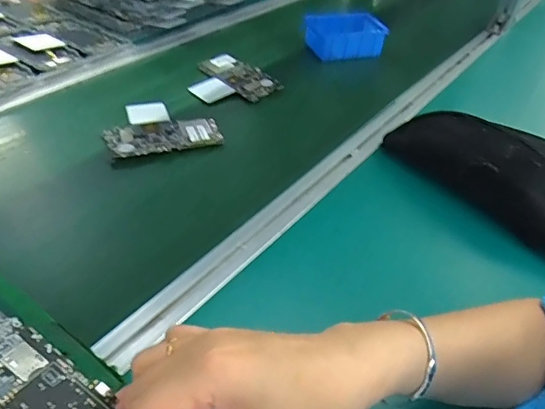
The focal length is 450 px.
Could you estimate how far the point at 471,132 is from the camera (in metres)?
0.552

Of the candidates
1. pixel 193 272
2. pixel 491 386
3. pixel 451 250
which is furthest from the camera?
pixel 451 250

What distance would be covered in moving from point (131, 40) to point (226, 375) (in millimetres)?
773

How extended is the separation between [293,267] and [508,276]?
12.05 inches

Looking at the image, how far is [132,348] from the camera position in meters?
0.488

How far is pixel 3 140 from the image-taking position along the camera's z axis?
2.082 feet

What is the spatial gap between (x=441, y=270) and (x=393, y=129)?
0.213 m

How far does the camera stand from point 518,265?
1.771 feet

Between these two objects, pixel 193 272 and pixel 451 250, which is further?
pixel 451 250

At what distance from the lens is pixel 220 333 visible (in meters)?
0.235

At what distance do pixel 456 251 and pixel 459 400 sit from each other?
0.295 meters

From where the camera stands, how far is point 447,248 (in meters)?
0.585

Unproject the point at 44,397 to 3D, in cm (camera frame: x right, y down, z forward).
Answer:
(-11.3, 9.6, 23.5)

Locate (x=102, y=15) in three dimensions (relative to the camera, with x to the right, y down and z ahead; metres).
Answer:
(-0.323, -0.360, 0.891)

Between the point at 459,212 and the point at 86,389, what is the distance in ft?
1.526

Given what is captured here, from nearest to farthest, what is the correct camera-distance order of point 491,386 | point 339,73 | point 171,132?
point 491,386 < point 171,132 < point 339,73

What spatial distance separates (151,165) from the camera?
24.74 inches

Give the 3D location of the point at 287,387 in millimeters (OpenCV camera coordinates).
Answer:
(7, 88, 217)

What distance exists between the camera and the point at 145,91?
0.744 meters

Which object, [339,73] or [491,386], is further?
[339,73]

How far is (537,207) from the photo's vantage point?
0.520m

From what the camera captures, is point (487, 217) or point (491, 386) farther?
point (487, 217)

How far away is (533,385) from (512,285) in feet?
0.913
